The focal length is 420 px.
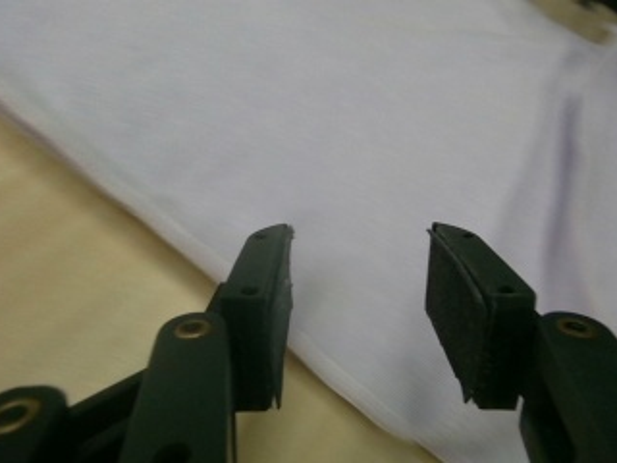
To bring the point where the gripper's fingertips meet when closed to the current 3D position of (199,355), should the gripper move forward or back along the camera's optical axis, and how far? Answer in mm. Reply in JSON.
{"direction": "back", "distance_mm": 50}

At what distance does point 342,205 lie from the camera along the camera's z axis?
0.615ft

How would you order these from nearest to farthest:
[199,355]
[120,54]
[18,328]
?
[199,355], [18,328], [120,54]

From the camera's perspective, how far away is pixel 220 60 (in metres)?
0.21

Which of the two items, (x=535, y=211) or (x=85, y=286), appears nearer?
(x=85, y=286)

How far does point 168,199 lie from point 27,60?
0.09m

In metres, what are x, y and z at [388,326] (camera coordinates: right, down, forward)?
(0.031, 0.037, 0.163)

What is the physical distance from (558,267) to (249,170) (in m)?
0.15

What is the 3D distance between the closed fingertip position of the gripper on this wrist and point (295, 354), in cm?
5.2

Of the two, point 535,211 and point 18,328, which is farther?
point 535,211

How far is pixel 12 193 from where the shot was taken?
0.491 ft

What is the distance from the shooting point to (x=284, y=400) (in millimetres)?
139

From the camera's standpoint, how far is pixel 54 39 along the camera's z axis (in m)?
0.19

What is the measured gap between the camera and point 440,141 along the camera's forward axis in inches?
9.05

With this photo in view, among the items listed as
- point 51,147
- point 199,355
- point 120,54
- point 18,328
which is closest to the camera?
point 199,355

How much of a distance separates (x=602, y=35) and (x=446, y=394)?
1.289 feet

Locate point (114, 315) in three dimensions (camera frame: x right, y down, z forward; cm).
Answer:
(-6.3, 2.7, 13.8)

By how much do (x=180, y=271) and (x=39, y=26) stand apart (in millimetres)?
138

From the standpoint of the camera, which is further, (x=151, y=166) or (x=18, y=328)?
(x=151, y=166)

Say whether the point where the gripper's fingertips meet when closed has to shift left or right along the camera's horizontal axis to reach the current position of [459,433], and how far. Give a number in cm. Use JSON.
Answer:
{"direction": "right", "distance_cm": 3.9}

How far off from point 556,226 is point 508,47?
0.521ft

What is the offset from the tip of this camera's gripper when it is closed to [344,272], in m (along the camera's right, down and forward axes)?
(0.002, 0.009, 0.057)

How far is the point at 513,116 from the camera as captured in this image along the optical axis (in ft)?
0.84

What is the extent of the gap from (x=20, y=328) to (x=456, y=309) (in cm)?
12.6

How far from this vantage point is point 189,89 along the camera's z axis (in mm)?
198

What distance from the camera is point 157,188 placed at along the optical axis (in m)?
0.17

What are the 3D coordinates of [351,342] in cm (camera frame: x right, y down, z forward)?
(1.6, 4.1, 15.5)
